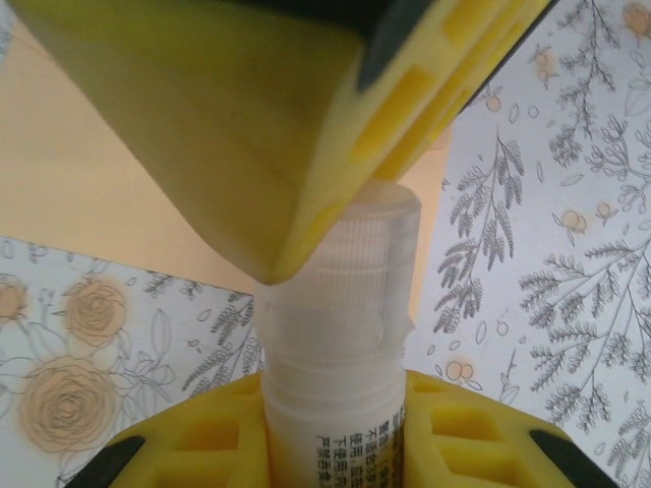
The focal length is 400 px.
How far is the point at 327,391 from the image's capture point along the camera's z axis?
0.06 meters

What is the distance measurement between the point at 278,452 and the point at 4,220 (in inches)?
7.29

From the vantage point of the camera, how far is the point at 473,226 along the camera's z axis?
20.1 centimetres

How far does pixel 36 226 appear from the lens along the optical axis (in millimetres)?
180

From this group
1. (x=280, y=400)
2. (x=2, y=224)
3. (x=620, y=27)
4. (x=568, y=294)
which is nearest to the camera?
(x=280, y=400)

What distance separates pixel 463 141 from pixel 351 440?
180 mm

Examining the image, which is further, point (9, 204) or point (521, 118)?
point (521, 118)

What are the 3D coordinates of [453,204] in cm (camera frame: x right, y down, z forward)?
(6.3, -2.0, 20.1)

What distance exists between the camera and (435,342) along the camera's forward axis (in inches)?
7.54

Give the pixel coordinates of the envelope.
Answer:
[71,183]

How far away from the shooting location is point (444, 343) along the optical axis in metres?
0.19

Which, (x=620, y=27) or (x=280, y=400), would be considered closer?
(x=280, y=400)

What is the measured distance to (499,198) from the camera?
20.4 cm

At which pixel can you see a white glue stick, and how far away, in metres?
(341,407), 0.060 metres

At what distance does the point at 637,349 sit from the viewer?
0.660 ft

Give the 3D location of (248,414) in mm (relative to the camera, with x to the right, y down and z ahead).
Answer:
(-15, 31, 71)

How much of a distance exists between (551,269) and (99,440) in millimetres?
229

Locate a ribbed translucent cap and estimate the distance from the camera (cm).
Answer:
[341,275], 5.6 cm

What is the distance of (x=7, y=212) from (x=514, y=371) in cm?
25.1

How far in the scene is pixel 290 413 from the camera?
62mm
